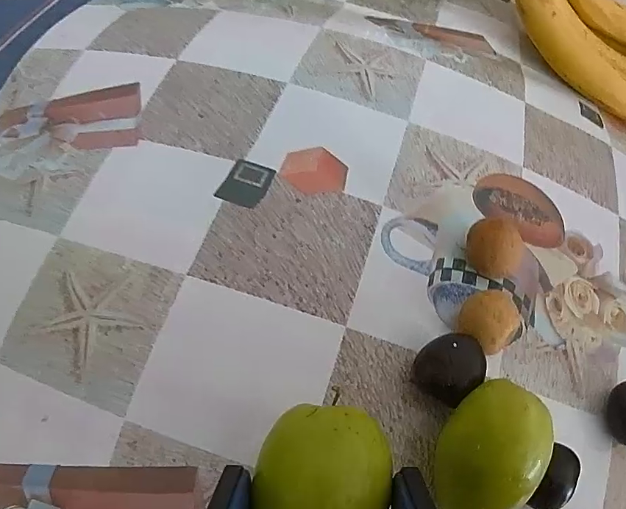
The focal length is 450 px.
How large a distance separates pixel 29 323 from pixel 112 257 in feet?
0.149

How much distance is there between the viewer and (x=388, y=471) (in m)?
0.108

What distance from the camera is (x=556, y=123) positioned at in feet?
0.827

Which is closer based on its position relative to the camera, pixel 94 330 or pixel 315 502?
pixel 315 502

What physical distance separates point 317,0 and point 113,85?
6.17 inches

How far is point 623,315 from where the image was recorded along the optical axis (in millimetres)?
190

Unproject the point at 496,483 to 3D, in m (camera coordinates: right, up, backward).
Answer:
(0.057, -0.067, -0.116)

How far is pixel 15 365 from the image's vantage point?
14.9 centimetres

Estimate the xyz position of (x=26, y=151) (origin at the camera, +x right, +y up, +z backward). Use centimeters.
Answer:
(-15.1, 6.4, -20.4)

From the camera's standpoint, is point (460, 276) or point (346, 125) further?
point (346, 125)

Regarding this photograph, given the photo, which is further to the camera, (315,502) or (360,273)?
(360,273)

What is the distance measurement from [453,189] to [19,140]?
9.05 inches

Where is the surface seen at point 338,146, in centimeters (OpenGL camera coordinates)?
(1.2, 5.3, -21.7)

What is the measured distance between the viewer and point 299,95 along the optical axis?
0.759 ft

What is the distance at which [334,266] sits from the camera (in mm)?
184

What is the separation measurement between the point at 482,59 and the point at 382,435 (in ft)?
0.866

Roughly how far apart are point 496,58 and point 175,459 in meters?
0.313

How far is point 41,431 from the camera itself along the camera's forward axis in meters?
0.138

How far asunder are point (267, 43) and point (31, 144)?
5.68 inches

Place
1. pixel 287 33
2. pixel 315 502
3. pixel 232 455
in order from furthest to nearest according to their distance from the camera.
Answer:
pixel 287 33 → pixel 232 455 → pixel 315 502

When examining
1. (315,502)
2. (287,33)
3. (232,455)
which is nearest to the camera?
(315,502)

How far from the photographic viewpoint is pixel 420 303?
18.0 centimetres

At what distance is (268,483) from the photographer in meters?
0.102
